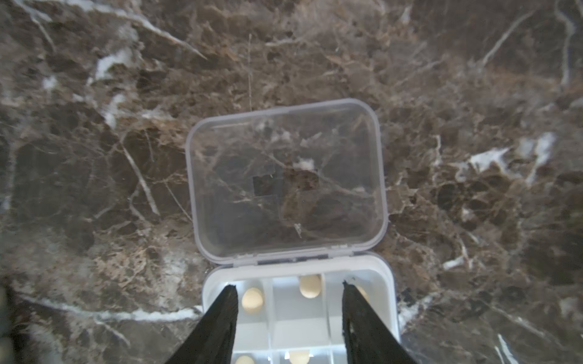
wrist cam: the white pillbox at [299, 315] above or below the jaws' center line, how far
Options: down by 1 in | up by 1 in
down by 1 in

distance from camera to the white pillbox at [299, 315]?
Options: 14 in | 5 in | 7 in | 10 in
5 in

